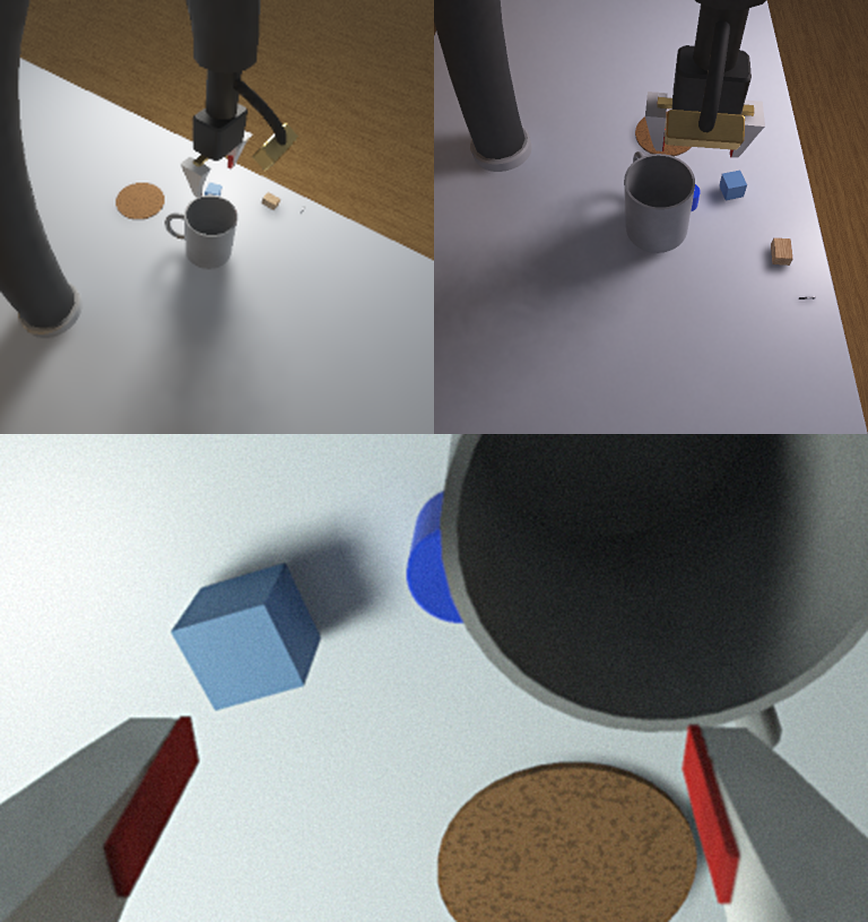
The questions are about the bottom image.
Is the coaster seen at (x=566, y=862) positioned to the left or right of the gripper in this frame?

Right.

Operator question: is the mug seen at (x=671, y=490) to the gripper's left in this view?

no

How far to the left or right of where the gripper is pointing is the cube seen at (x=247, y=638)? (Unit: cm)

From here, 6.5 centimetres left.

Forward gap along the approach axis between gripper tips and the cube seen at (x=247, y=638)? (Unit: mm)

Around 98 millimetres to go.

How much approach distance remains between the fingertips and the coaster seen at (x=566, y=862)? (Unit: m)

Approx. 0.123 metres.

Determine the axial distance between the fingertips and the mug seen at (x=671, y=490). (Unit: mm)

Roughly 126 millimetres ahead of the tips.

